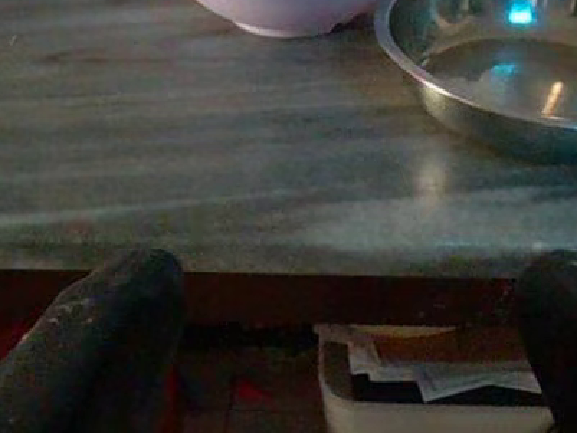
- Give me the depth of point column 289, row 262. Round it.
- 0.19 m
- Which of point column 348, row 423 and point column 337, row 79 is at the front, depth-wise?
- point column 337, row 79
- How far does the camera sit from point column 68, row 419? Round it.
- 0.06 m
- Guess how far point column 561, row 292 is from the lens. Round it.
- 0.08 m
- Hey, which is nearer the camera, point column 537, row 325 or point column 261, row 171?
- point column 537, row 325
